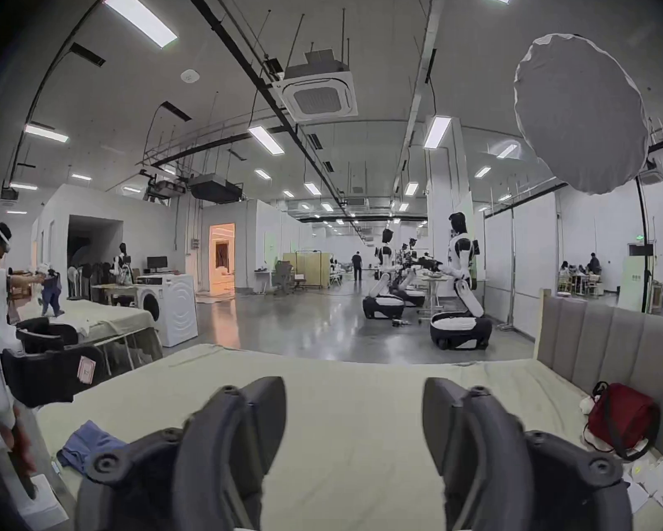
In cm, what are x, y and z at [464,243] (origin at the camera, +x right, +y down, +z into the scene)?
(139.8, -25.2, 220.6)

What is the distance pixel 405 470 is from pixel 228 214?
26.773ft

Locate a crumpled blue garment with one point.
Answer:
(87, 439)

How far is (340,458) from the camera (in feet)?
1.491

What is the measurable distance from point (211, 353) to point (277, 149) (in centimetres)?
451.4

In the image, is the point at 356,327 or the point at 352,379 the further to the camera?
the point at 356,327

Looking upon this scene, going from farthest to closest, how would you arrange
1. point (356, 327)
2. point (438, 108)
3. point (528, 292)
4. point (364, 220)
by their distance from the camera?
1. point (364, 220)
2. point (438, 108)
3. point (356, 327)
4. point (528, 292)

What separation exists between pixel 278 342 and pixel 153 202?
700.1 cm

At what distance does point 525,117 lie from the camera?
2.797 ft

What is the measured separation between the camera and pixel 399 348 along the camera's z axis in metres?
2.489

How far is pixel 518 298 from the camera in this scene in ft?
8.175

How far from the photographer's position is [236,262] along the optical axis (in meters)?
7.281

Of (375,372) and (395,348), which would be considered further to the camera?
(395,348)

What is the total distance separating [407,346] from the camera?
2559mm

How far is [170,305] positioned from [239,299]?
12.535ft

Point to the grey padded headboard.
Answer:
(627, 342)

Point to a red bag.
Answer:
[622, 417]

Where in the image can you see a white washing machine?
(169, 310)

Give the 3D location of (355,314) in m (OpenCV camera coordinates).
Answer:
(0.457, 0.937, 4.404)

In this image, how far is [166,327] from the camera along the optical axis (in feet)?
7.422

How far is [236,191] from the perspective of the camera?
7057mm
